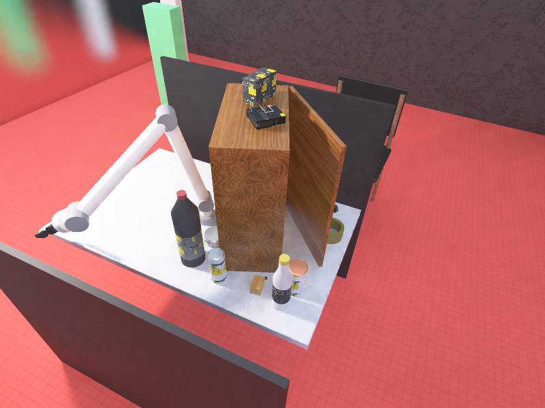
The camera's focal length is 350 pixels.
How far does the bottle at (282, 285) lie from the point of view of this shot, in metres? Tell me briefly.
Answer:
It's about 1.031 metres away.
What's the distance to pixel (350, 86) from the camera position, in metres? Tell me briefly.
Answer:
Roughly 2.140 metres.
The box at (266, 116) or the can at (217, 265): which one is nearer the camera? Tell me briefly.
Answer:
That's the box.
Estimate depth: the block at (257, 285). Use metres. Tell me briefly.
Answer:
1.153 metres from the camera.
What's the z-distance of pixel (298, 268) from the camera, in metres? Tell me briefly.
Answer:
Its depth is about 1.100 metres.
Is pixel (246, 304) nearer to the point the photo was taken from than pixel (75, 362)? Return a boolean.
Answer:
True
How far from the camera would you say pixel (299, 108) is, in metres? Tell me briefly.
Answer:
1.143 metres or so.
